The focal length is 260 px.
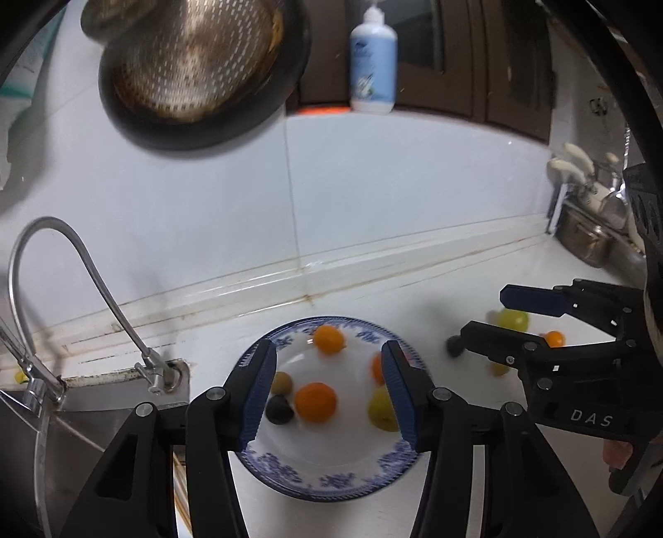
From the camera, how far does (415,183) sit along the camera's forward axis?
342mm

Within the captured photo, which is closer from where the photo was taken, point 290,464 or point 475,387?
point 290,464

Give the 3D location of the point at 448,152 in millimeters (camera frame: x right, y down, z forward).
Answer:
(185, -197, 326)

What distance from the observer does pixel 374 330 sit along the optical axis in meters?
0.309

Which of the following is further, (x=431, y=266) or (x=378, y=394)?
(x=431, y=266)

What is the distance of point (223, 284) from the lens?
0.332 metres

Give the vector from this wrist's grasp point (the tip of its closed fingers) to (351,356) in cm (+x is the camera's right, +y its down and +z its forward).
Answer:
(2.7, 5.3, 15.9)

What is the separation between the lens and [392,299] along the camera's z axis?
1.216 ft

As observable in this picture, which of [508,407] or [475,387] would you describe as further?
[475,387]

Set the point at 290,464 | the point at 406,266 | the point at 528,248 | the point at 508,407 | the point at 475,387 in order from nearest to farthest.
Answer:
the point at 508,407 < the point at 290,464 < the point at 475,387 < the point at 406,266 < the point at 528,248

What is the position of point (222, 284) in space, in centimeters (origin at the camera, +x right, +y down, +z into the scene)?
(-14.7, 0.5, 33.2)

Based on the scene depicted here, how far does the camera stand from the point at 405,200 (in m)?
0.354

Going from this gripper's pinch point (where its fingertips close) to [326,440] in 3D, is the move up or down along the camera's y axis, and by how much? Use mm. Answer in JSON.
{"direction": "down", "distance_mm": 119}

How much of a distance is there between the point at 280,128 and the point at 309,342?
0.254 meters

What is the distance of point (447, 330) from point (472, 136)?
311 millimetres

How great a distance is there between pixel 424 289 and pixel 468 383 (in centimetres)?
17.3

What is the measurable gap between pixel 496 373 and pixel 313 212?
0.310 metres

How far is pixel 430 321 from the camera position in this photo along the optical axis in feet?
1.085

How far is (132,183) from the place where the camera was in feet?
0.691

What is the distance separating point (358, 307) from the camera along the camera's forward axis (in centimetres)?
36.2

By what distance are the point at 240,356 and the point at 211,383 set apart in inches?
2.02

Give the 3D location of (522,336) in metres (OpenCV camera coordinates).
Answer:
(0.097, 0.028, 0.099)

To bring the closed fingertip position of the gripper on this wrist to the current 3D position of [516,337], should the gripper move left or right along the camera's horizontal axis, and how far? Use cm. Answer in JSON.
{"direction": "right", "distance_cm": 9.4}

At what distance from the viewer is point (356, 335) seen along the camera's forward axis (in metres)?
0.308

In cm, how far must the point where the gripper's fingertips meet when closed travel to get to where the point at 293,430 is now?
14.9

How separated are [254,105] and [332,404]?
11.61 inches

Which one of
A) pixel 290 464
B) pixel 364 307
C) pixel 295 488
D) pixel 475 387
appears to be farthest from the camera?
pixel 364 307
